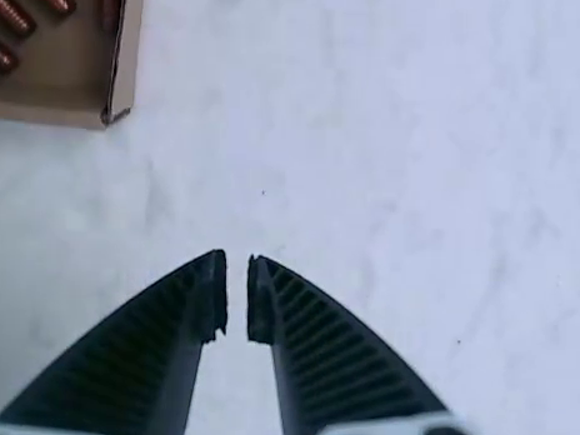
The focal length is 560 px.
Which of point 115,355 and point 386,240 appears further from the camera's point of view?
point 386,240

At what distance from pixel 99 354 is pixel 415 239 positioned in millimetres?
157

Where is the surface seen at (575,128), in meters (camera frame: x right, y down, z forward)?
(0.106, -0.033, 0.215)

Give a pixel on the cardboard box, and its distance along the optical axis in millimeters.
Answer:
[129,15], 176 millimeters

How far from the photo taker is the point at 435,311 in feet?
0.789

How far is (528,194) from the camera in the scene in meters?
0.223

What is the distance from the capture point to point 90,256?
0.753 ft

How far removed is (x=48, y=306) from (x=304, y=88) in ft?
0.462

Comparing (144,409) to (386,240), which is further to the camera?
(386,240)

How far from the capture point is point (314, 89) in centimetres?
20.9

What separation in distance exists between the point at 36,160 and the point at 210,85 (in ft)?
0.246

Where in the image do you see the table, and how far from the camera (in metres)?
(410, 78), 0.207 metres

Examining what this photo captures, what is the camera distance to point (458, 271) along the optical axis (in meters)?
0.234

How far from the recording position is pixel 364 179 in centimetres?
22.1

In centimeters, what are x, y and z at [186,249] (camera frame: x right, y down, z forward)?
(-4.2, 1.3, 22.9)

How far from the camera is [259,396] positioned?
0.253 m

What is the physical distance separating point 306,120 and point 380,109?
0.091 feet

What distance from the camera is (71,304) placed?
23.6cm
